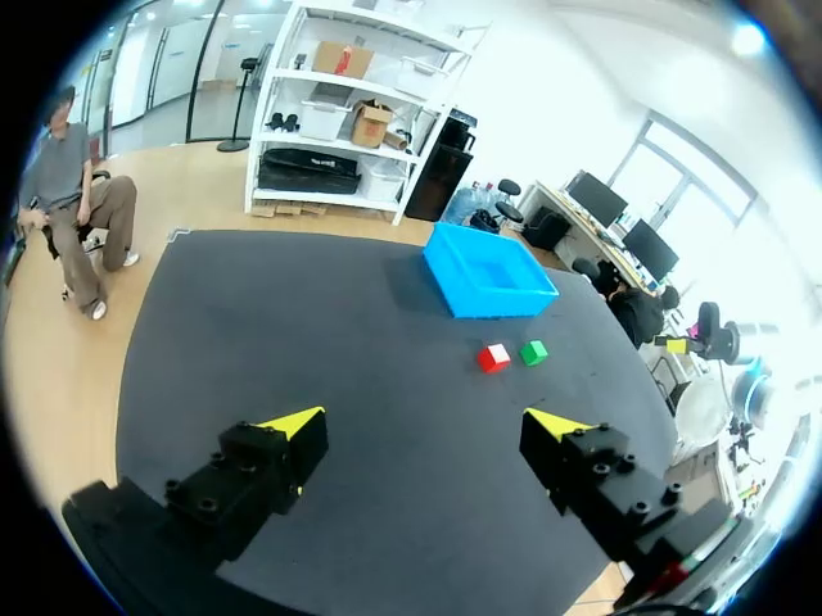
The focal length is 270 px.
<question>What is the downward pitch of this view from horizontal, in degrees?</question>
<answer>41°</answer>
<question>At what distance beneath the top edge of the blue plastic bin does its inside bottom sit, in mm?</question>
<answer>66 mm</answer>
